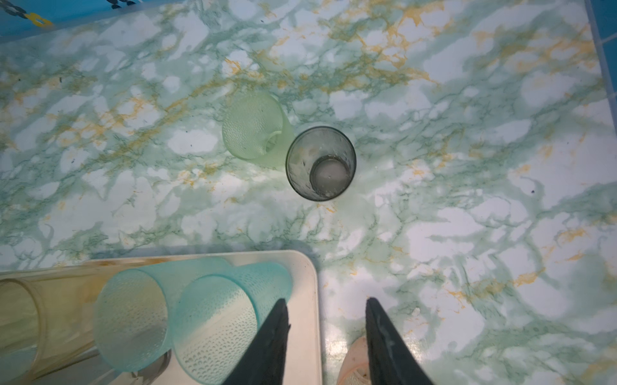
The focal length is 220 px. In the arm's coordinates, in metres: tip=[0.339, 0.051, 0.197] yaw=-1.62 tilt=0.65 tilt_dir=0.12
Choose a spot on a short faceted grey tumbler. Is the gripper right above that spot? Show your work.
Short faceted grey tumbler: at (320, 165)
Going straight down, the gripper lands at: (340, 257)
Error right in the image ≈ -0.026 m
Error up in the image ≈ 0.115 m
Image right, in the arm's axes = (cos(yaw), sin(yaw)) = (cos(-1.62), sin(-1.62)) = (-0.049, -0.999)
Image up, in the arm's axes = (-sin(yaw), cos(yaw)) = (0.999, -0.049)
Move = error right × image right + error up × image up = -0.026 × (-0.049, -0.999) + 0.115 × (0.999, -0.049) = (0.116, 0.020) m
New position = tip + move = (0.339, 0.051) + (0.116, 0.020) = (0.455, 0.071) m
Distance to move = √(0.116² + 0.020²) = 0.118 m
Lined up (within 0.02 m)? 0.118 ≥ 0.02, so no
